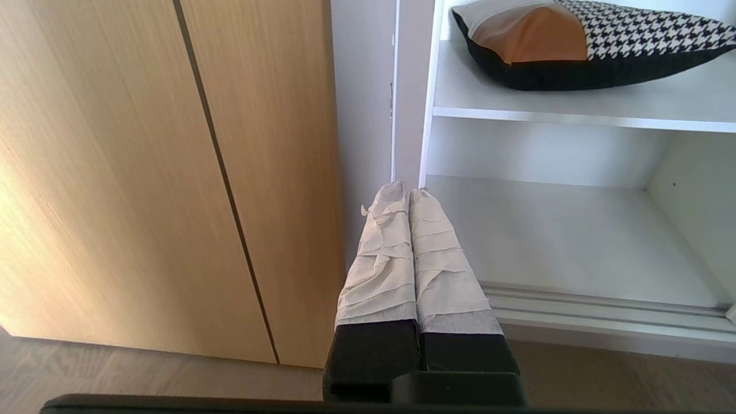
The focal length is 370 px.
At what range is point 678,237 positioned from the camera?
3.603 ft

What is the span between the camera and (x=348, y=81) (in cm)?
57.4

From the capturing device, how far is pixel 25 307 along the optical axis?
819 mm

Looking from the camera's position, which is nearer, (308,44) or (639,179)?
(308,44)

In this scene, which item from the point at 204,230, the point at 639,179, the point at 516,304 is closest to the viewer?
the point at 204,230

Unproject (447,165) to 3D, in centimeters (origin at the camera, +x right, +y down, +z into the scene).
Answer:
(28.3, -16.6, 133.9)

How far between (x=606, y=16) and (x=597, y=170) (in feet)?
2.230

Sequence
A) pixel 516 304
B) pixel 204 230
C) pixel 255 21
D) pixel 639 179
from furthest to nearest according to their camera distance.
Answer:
1. pixel 639 179
2. pixel 516 304
3. pixel 204 230
4. pixel 255 21

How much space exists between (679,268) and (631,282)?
6.46 inches

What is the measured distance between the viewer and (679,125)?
0.660m

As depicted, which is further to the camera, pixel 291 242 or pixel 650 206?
pixel 650 206

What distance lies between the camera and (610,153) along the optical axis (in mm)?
1228

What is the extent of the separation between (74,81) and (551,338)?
104.4 centimetres

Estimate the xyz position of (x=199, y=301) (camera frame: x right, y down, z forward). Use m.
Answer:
(-0.324, 0.172, 0.718)

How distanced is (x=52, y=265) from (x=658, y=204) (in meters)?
1.634

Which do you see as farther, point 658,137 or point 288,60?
point 658,137

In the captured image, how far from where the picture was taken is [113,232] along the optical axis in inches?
24.51

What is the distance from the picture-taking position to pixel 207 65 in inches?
16.66

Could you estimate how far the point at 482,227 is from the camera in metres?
1.146

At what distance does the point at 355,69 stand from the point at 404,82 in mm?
77

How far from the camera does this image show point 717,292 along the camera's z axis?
0.923m

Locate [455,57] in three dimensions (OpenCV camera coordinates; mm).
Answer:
(216, -383, 926)

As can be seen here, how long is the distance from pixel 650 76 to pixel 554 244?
0.523m
